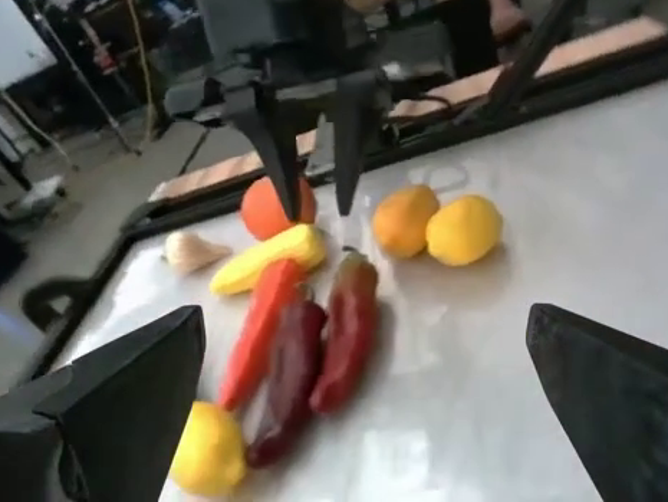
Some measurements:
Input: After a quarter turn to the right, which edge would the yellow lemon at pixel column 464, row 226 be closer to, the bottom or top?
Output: bottom
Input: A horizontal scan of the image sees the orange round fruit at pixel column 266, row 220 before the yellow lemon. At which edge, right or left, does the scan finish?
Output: right
